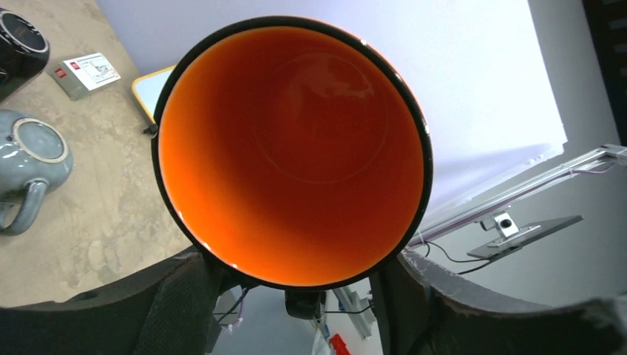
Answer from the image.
Input: Would the handle have to move rightward in the picture to reach its centre?
Output: Yes.
Input: Suppose a detector swapped the horizontal pixel positions of the handle and the mug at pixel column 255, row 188, with x growing rightward. Would the x-value it gives the handle be too small or too large?
Output: Too large.
Input: A gripper starting at the camera moves straight at a fixed speed. Which of the handle or the mug takes less time to reach?
Output: The mug.
Input: Judging sizes from this photo as if everything were the same distance away, would you overestimate or underestimate the size of the handle relative to the mug?
Output: Underestimate.
